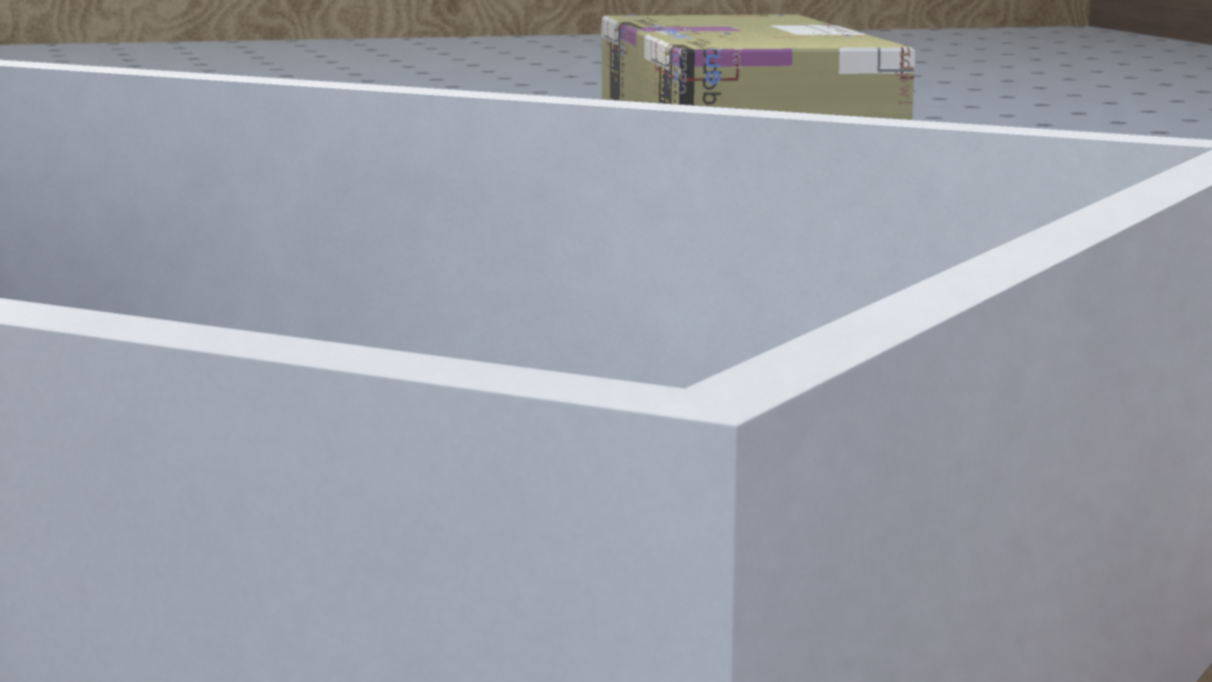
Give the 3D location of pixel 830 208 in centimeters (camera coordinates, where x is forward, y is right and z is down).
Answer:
(37.6, 3.8, -2.2)

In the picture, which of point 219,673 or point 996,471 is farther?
point 996,471

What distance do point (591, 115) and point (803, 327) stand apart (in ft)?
0.176

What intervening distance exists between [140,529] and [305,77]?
100.9cm

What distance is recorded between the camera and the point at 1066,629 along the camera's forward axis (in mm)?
265

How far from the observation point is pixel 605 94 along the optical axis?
27.29 inches

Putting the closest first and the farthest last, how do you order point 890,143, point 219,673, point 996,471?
point 219,673 < point 996,471 < point 890,143

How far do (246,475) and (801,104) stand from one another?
0.402 meters

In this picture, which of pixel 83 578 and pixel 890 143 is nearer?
pixel 83 578

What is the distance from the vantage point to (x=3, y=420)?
0.213 m

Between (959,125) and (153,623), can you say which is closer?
(153,623)

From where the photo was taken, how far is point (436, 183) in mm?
413

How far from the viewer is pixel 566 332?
0.405m

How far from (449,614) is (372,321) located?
0.779 feet

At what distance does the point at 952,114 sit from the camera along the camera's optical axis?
1.048 meters

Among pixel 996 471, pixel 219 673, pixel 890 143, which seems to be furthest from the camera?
pixel 890 143

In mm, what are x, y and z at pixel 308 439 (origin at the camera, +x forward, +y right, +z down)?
(196, -26, 9)

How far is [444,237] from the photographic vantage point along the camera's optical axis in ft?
1.359

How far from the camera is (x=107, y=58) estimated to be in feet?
4.254

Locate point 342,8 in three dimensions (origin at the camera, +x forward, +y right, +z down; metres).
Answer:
(1.434, -0.169, -0.213)

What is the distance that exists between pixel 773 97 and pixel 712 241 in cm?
20.4

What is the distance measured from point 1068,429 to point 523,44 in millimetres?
1175

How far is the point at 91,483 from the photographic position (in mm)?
209
